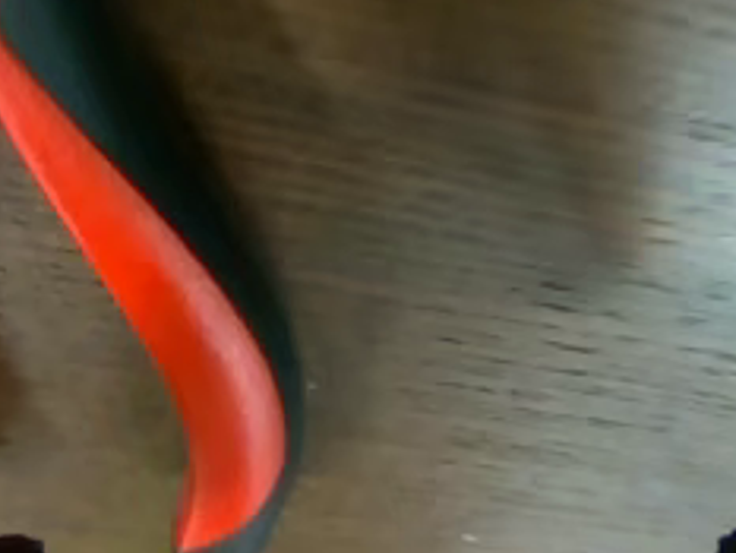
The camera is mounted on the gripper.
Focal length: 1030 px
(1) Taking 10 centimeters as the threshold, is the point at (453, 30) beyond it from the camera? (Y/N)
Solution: N
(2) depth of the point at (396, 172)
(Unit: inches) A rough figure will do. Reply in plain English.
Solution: Looking through the camera, the point at (396, 172) is about 4 inches away.
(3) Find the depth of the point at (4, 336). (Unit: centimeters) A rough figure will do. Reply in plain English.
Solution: The camera sees the point at (4, 336) at a depth of 11 centimeters.
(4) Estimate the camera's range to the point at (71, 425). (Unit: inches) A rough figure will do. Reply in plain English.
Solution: Relative to the camera, the point at (71, 425) sits at a depth of 5 inches.
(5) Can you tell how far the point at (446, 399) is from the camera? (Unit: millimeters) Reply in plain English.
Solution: The point at (446, 399) lies at roughly 114 millimeters from the camera.
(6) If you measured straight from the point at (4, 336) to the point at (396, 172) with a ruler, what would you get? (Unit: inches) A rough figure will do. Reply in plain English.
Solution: Measured point to point, the point at (4, 336) and the point at (396, 172) are 2 inches apart.
